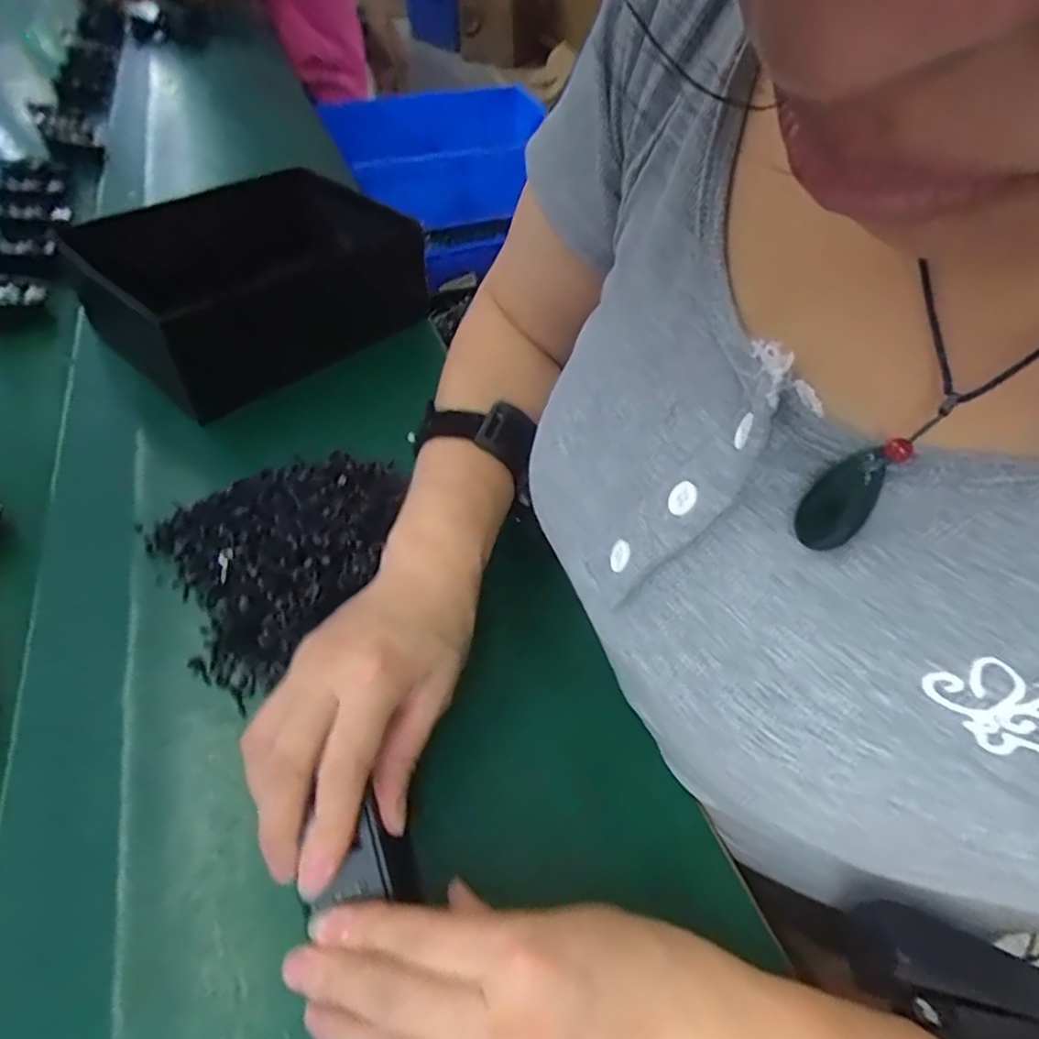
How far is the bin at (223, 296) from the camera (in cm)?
53.1
